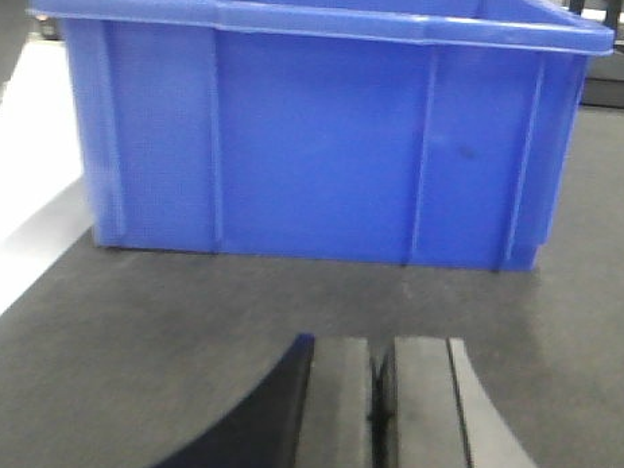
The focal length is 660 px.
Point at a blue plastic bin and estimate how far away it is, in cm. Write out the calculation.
Position in the image: (286, 111)
Edge pixels: (76, 98), (570, 128)
Apparent span = √((570 − 76)² + (128 − 98)²) = 495 px
Actual span ≈ 31.7 cm
Depth = focal length × actual span / apparent span = 660 × 31.7 / 495 = 42.3 cm
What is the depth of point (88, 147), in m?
0.436
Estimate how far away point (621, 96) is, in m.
1.001
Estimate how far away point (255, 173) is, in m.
0.444
